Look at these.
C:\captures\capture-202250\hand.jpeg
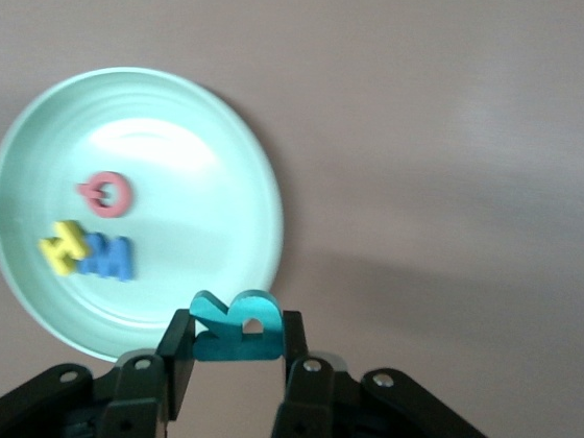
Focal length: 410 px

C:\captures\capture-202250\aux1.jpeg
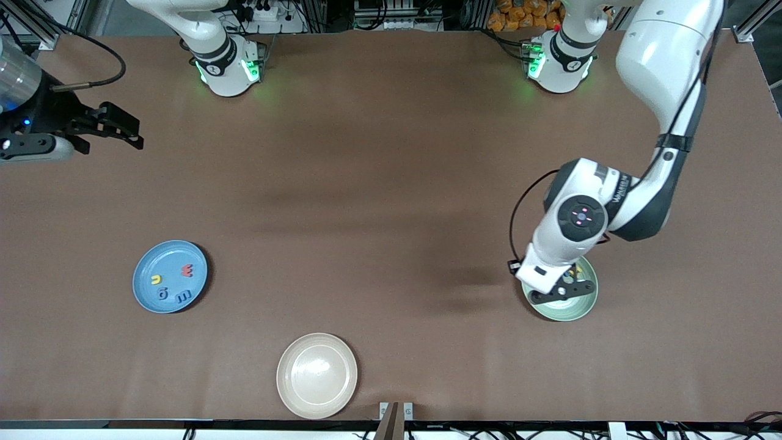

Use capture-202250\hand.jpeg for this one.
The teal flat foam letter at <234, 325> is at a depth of 14.6 cm.
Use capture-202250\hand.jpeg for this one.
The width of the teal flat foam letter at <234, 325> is 2.8 cm.
